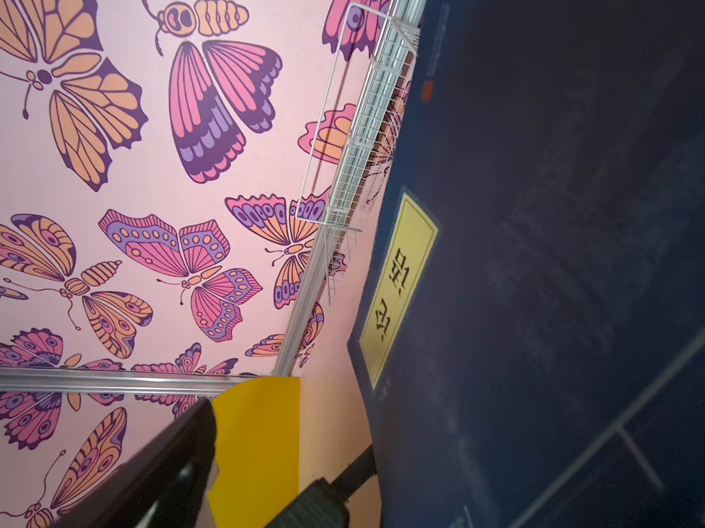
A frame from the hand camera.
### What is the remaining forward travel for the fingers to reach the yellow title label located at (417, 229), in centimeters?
5.8

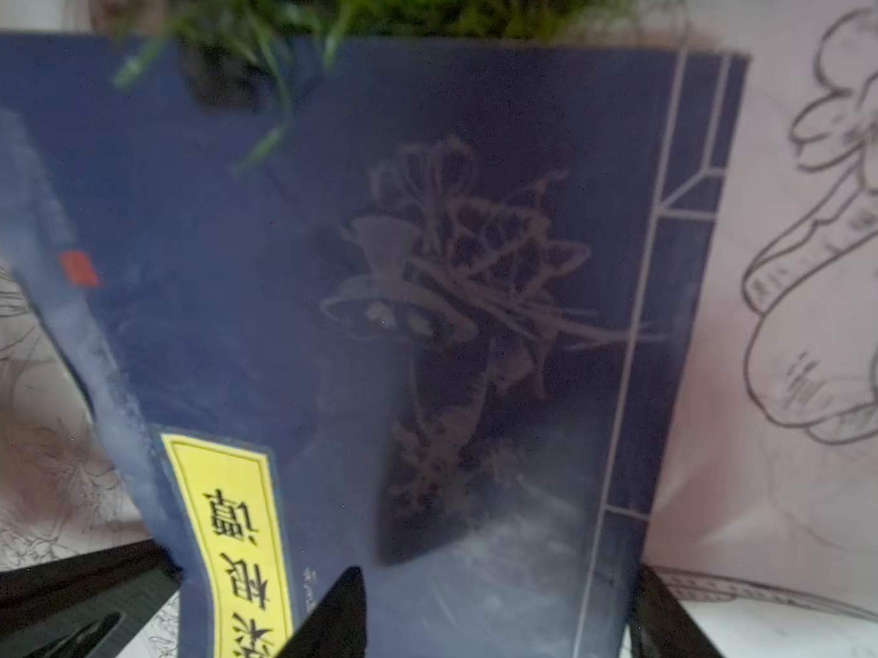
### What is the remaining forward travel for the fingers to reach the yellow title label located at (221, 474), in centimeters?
2.6

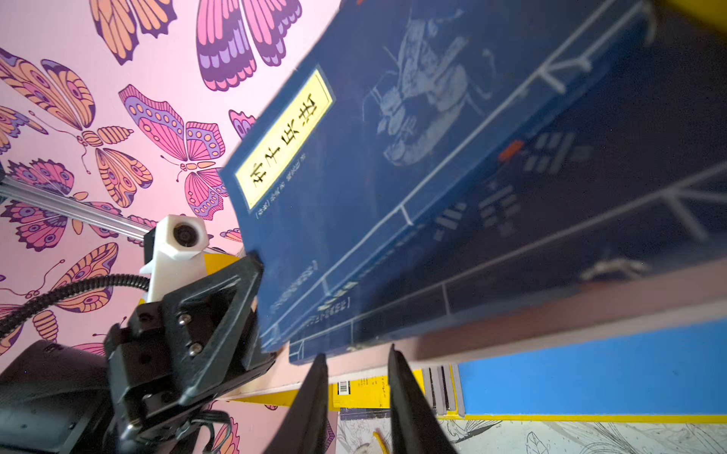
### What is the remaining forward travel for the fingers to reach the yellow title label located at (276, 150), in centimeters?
10.3

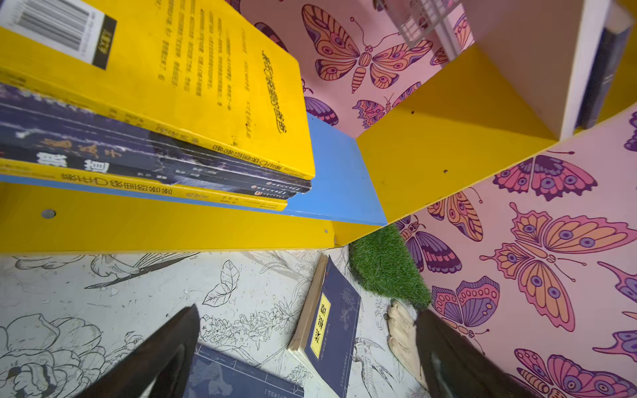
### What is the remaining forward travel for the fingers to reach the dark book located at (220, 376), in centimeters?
8.1

